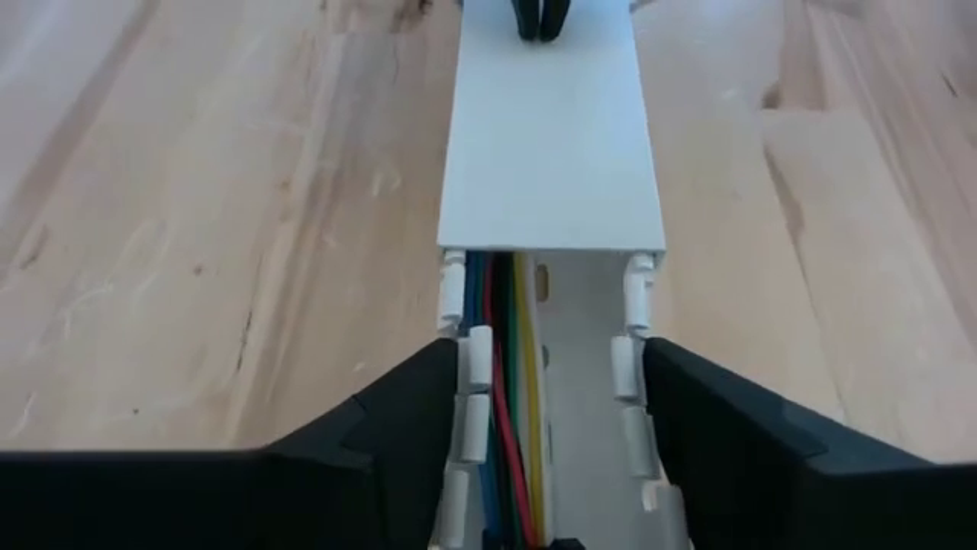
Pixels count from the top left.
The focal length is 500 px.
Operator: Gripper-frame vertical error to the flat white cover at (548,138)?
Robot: Move 47 mm up.
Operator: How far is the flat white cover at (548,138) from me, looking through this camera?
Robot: 121 mm or so.
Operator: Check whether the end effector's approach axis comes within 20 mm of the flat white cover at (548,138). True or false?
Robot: false
